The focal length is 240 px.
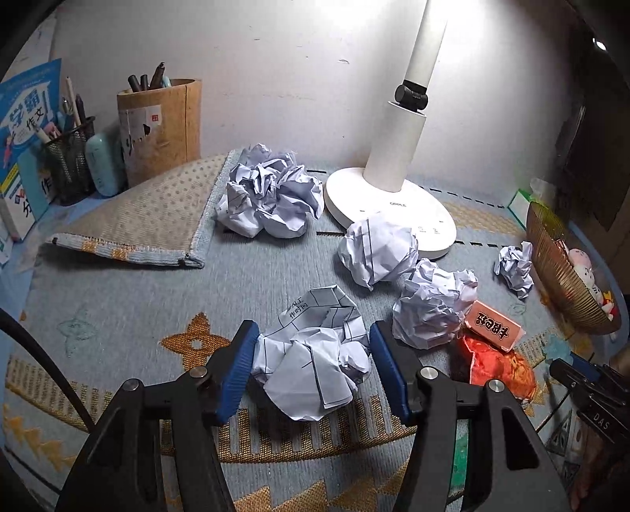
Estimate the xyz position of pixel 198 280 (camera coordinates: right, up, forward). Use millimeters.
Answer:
(-79, -11, 157)

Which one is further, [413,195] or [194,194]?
[413,195]

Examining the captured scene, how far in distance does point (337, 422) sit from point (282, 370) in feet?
0.173

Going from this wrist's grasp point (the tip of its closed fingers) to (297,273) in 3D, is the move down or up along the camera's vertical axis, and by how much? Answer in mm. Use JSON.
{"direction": "up", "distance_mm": 28}

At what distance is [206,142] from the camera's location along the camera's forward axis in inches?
10.22

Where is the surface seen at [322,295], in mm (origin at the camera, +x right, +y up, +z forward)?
(5, -15, 111)

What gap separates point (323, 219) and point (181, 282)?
0.138m

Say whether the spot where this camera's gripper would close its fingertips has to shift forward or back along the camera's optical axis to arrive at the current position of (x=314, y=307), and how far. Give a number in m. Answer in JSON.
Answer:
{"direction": "back", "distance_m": 0.019}

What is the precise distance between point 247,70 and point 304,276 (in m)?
0.242

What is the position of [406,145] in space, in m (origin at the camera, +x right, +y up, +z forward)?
(0.100, 0.126, 0.223)

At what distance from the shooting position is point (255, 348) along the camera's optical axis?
103 millimetres

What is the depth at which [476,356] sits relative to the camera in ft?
0.377

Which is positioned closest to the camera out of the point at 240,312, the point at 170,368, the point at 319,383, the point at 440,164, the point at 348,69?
the point at 319,383

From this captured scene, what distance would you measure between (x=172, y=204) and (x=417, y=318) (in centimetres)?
20.7

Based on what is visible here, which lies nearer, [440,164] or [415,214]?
[415,214]

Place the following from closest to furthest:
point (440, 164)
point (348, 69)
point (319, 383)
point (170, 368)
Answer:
1. point (319, 383)
2. point (170, 368)
3. point (348, 69)
4. point (440, 164)

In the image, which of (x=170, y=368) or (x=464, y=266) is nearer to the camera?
(x=170, y=368)

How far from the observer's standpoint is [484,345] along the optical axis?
12.1 cm

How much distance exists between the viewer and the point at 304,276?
0.178 m

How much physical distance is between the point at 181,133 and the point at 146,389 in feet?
0.712

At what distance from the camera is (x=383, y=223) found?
0.162m

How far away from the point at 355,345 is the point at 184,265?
0.439ft

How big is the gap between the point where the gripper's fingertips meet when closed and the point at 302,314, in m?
0.021

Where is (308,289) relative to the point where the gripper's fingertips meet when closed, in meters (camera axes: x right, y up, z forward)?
(-0.003, 0.017, 0.039)

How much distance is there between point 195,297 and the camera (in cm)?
14.7

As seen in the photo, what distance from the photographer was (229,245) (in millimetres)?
184

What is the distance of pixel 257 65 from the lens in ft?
0.664
